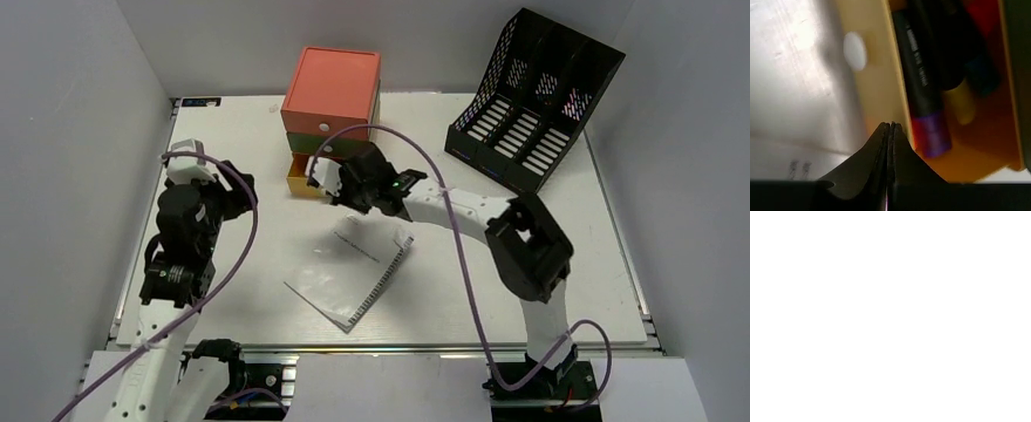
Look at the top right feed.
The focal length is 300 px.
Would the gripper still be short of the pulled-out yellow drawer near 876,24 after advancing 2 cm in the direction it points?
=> yes
